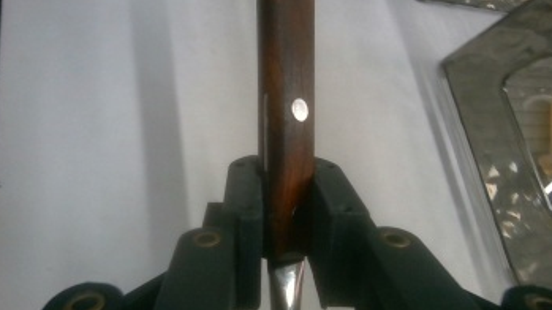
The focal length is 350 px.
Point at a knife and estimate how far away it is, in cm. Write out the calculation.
Location: (285, 114)
Edges: (260, 161), (314, 161)
Span in pixels = 314 − 260 = 54 px
True span ≈ 1.3 cm
Depth = focal length × true span ÷ span in pixels = 350 × 1.3 ÷ 54 = 8.4 cm
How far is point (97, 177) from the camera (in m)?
0.133
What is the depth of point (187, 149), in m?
0.150
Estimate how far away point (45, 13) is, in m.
0.146
